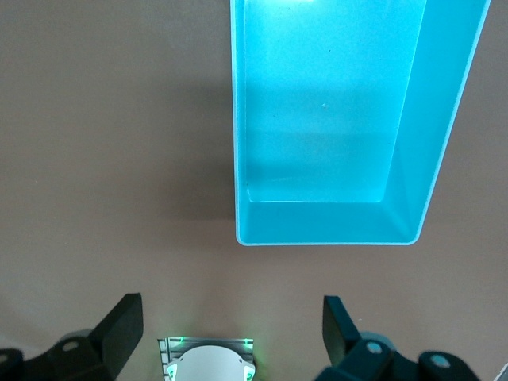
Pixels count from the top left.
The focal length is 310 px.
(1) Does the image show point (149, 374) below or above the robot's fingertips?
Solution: In the image, point (149, 374) is below the robot's fingertips.
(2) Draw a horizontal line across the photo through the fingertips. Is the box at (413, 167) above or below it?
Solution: The box at (413, 167) appears above the fingertips in the photo.
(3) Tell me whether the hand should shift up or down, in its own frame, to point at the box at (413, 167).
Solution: In the gripper frame, pointing straight at the box at (413, 167) requires the gripper to move up.
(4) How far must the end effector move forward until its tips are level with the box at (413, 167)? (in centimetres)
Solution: Approx. 24.2 centimetres.
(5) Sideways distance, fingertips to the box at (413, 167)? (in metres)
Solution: 0.218 metres right to line up with the box at (413, 167).
